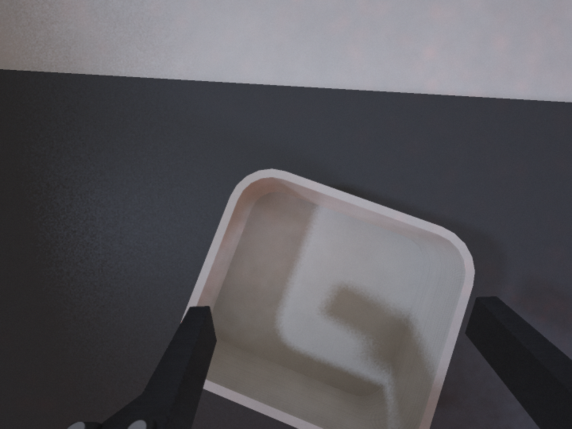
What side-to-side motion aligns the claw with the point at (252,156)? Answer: Left by 1.8 inches
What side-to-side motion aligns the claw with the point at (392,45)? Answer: Right by 2.1 inches
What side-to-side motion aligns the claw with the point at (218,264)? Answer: Left by 2.3 inches
